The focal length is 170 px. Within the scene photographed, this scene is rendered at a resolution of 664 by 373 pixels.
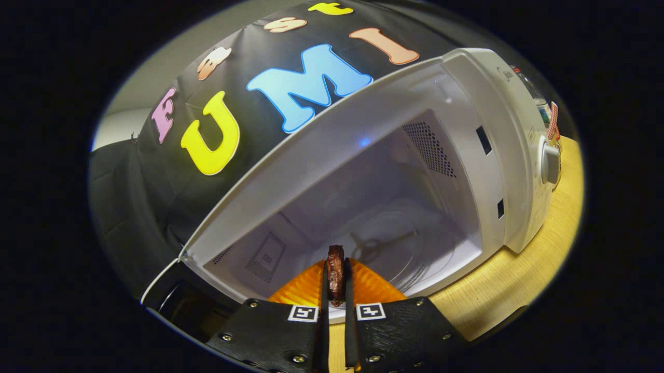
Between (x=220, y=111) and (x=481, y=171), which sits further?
(x=220, y=111)

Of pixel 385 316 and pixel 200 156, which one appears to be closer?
pixel 385 316

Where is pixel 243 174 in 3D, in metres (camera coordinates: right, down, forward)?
(-0.312, -0.072, 0.505)

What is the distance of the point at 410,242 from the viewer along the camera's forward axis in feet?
0.706

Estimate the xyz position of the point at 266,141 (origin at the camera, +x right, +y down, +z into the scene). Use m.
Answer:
(-0.220, -0.187, 0.478)

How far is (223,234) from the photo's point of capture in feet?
0.345

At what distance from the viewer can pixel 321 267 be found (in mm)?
121

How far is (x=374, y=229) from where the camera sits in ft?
0.956

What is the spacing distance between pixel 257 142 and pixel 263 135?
0.033 m

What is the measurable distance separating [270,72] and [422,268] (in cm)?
71.2

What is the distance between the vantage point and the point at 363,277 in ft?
0.336

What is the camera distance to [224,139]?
47.2cm

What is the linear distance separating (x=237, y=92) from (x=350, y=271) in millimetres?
678

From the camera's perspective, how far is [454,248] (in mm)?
154

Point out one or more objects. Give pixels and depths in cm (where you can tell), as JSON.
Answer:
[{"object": "orange ridged plate", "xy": [306, 287], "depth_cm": 9.0}, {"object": "microwave", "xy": [467, 155]}, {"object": "pale wooden table", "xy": [518, 280]}]

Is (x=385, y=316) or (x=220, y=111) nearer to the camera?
(x=385, y=316)

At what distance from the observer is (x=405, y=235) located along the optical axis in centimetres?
23.1

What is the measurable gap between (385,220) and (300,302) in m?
0.241
